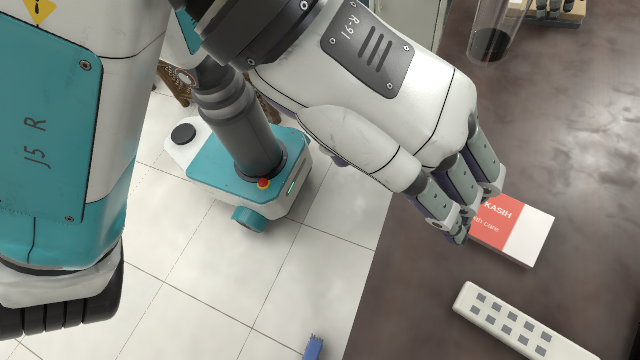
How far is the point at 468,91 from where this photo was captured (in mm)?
158

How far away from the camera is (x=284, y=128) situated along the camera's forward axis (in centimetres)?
118.8

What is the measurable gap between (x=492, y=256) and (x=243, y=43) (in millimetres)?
367

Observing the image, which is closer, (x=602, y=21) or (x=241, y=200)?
(x=602, y=21)

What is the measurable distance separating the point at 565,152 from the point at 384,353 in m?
0.345

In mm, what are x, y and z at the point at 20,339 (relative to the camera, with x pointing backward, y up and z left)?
(-1184, -594, 1115)

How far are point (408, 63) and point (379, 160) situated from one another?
47 mm

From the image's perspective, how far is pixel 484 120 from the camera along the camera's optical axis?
1.509 ft

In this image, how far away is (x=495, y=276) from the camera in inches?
14.13

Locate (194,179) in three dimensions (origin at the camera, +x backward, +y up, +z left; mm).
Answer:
(-1145, 2, 451)

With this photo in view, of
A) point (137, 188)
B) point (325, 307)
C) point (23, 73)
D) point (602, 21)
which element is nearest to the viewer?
point (23, 73)

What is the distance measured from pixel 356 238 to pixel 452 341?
83.4 cm

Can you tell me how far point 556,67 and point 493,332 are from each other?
40.8 cm

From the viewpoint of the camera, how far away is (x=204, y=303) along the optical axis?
1.141 metres

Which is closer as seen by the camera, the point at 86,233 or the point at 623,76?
the point at 86,233

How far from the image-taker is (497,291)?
35.1 cm

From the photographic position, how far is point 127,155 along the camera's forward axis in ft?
0.602

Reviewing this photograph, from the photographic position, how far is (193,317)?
1.123 meters

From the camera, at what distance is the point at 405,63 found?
14.4cm

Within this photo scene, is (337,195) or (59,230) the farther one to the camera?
(337,195)

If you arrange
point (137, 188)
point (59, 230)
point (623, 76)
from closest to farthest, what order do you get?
point (59, 230), point (623, 76), point (137, 188)

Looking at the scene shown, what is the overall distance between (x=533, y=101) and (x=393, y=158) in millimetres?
438

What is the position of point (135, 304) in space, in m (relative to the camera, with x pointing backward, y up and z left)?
(-1.179, -0.462, 0.684)
